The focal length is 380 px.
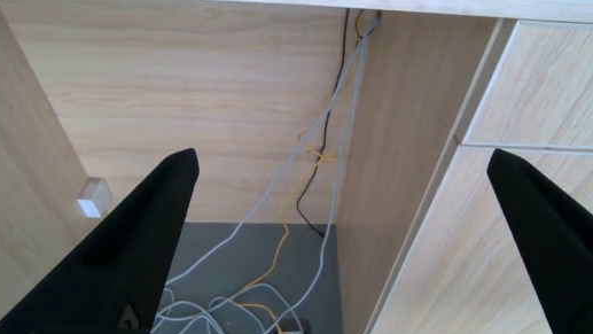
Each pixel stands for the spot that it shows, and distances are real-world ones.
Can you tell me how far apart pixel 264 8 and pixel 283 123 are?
0.977 ft

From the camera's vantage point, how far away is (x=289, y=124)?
3.320 feet

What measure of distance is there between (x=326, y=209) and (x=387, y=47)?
66.8 centimetres

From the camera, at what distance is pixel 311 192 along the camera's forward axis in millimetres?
1185

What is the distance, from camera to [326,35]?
2.735 feet

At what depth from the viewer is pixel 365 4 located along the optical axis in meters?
0.260

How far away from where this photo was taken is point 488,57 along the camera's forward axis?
1.028 feet

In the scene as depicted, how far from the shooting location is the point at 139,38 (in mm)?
863

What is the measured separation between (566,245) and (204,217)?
1274 millimetres

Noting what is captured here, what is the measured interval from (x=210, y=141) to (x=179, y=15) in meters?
0.346

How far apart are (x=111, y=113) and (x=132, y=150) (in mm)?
130

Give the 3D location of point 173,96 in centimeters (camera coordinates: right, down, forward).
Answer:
(-29.8, -17.0, 96.7)

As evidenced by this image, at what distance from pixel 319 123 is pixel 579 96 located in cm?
71.2

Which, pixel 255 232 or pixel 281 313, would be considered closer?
pixel 281 313

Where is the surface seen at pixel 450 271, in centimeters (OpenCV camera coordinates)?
(22.5, 15.3, 54.1)

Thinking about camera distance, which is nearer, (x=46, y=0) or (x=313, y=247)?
(x=46, y=0)

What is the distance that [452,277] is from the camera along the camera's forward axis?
0.553m

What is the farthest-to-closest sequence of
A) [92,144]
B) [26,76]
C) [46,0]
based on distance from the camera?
[92,144]
[26,76]
[46,0]

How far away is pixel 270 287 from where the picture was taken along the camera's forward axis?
1.152 metres

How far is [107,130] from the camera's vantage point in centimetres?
104.4

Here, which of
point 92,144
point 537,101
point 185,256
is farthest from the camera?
point 185,256

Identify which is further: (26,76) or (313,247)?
(313,247)

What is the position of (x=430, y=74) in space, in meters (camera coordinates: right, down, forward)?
(0.163, -0.111, 0.455)
